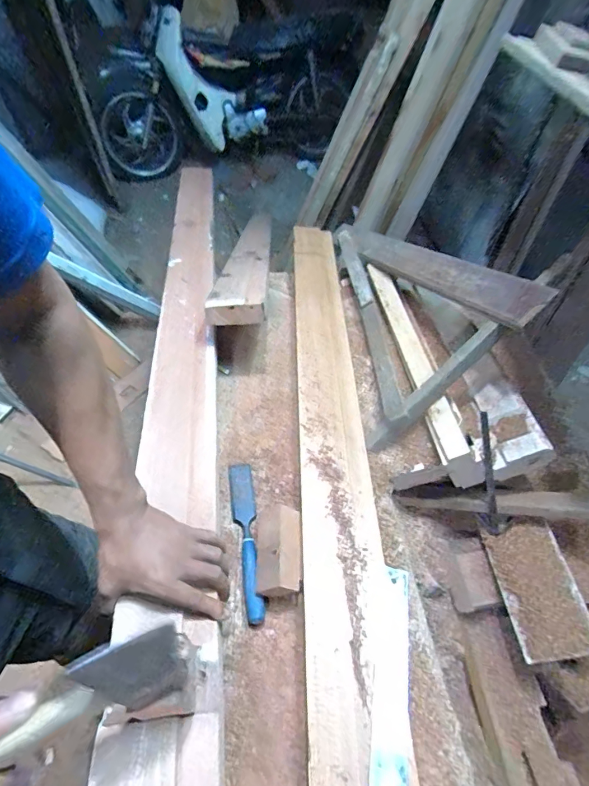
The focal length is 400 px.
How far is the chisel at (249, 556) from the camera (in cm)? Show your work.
Endpoints: (237, 464), (257, 626)
Physical size: about 24.7 cm
Size in pixels = sqrt((257 - 237)^2 + (626 - 464)^2) = 163 px
Distance = focal length * physical size / size in pixels = 400 * 24.7 / 163 = 60.6 cm
